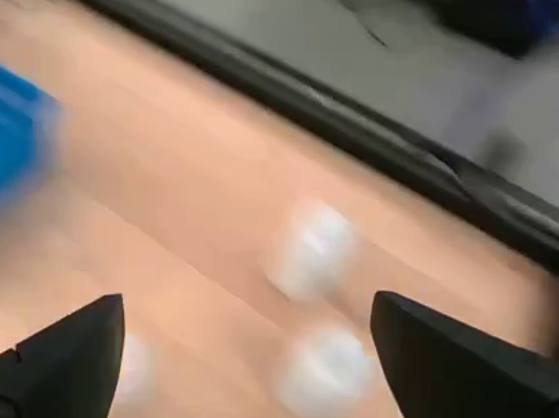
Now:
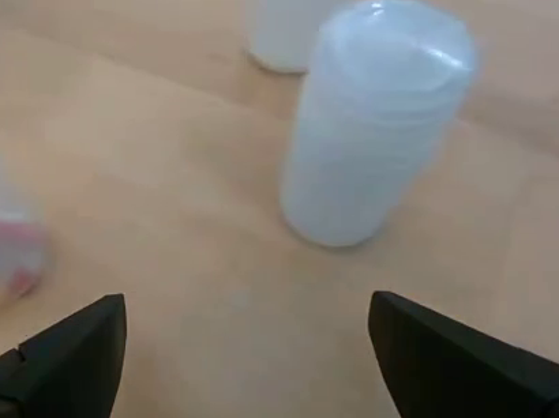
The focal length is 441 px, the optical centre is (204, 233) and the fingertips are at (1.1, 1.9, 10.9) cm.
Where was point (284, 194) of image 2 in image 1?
[276, 378]
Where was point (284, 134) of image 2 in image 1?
[282, 339]
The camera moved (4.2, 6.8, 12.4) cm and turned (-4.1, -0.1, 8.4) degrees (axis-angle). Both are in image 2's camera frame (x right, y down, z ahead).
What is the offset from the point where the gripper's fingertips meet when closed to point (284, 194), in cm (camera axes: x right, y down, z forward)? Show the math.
Same point in image 1: (276, 378)
Lens distortion: small
Corrected for the turn = (276, 378) rotated by (4.1, 0.1, -8.4) degrees = (293, 332)
Shift in y = 332 − 194 = 138 px
Pixels from centre = 332 − 233 = 99 px
Depth = (focal length × move down − pixels from centre × move ahead) ÷ shift = (441 × 6.8 − 99 × 12.4) ÷ 138 = (2998.8 − 1227.6) ÷ 138 = 1771.2 ÷ 138 = 12.8 cm
Right of the camera = (x − centre x) × depth ÷ focal length = (284 − 204) × 12.8 ÷ 441 = 2.3 cm
Down from the camera = (y − centre y) × depth ÷ focal length = (194 − 233) × 12.8 ÷ 441 = -1.1 cm
From the fingertips = (right, down, depth) − fingertips = (2.3, -1.1, 12.8) − (1.1, 1.9, 10.9) = (1.2, -3.0, 1.9) cm
Between the fingers? no
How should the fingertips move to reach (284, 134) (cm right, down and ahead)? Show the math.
Same point in image 1: (282, 339)
Lens distortion: small
Corrected for the turn = (282, 339) rotated by (4.1, 0.1, -8.4) degrees = (294, 294)
Shift in y = 294 − 134 = 160 px
Pixels from centre = 294 − 233 = 61 px
Depth = (focal length × move down − pixels from centre × move ahead) ÷ shift = (441 × 6.8 − 61 × 12.4) ÷ 160 = (2998.8 − 756.4) ÷ 160 = 2242.4 ÷ 160 = 14.0 cm
Right of the camera = (x − centre x) × depth ÷ focal length = (284 − 204) × 14.0 ÷ 441 = 2.5 cm
Down from the camera = (y − centre y) × depth ÷ focal length = (134 − 233) × 14.0 ÷ 441 = -3.1 cm
From the fingertips = (right, down, depth) − fingertips = (2.5, -3.1, 14.0) − (1.1, 1.9, 10.9) = (1.4, -5.0, 3.1) cm
Between the fingers? no
